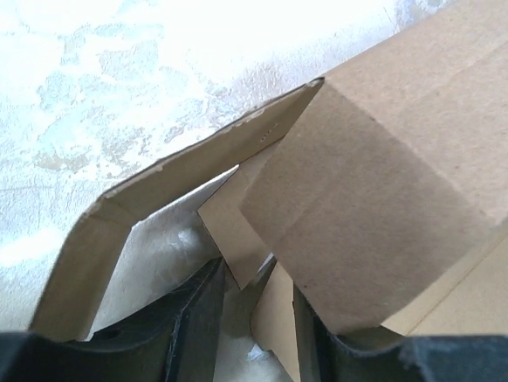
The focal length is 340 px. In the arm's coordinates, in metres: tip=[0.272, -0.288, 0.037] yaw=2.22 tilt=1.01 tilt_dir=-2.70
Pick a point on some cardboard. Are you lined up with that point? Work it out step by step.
Cardboard: at (420, 146)
Where the gripper would land if lowered vertically: (258, 268)
Offset right in the picture: about 0.007 m
Offset up in the picture: about 0.026 m
Picture right, in the arm's axes = (cos(yaw), sin(yaw)) = (cos(2.22), sin(2.22)) = (-0.605, 0.797)
Picture up, in the arm's axes = (-sin(yaw), cos(yaw)) = (-0.797, -0.605)
Move = offset right * picture right + offset up * picture up = 0.007 * (-0.605, 0.797) + 0.026 * (-0.797, -0.605) = (-0.025, -0.010) m
Target = tip + move = (0.272, -0.288) + (-0.025, -0.010) = (0.247, -0.298) m
Length of the move = sqrt((-0.025)^2 + (-0.010)^2) = 0.027 m
Lined up (within 0.02 m)? 0.027 >= 0.02, so no
